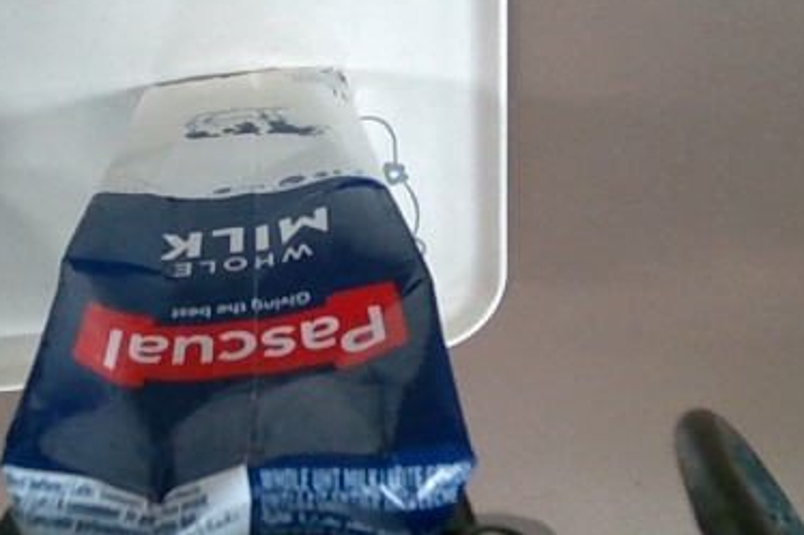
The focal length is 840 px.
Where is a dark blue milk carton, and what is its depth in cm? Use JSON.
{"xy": [239, 428], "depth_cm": 11.9}
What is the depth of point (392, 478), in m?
0.111
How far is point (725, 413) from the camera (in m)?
0.365
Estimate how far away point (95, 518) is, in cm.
10.9
